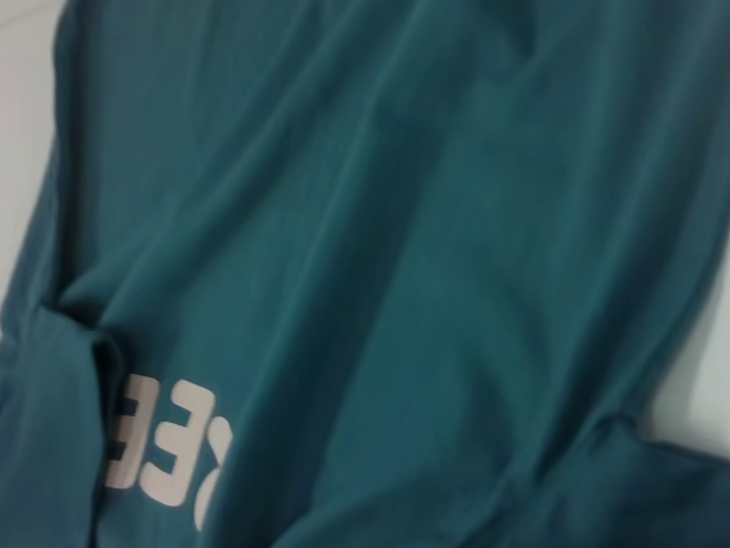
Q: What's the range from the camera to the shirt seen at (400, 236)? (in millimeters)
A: Around 314 mm.
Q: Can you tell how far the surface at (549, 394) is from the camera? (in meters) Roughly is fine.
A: I'd estimate 0.25 m.
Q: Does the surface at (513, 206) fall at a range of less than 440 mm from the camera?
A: Yes
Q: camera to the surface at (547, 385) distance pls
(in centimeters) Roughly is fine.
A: The depth is 25 cm.
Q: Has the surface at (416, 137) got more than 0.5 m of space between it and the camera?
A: No
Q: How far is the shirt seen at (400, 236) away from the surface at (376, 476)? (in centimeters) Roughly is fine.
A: ~9 cm
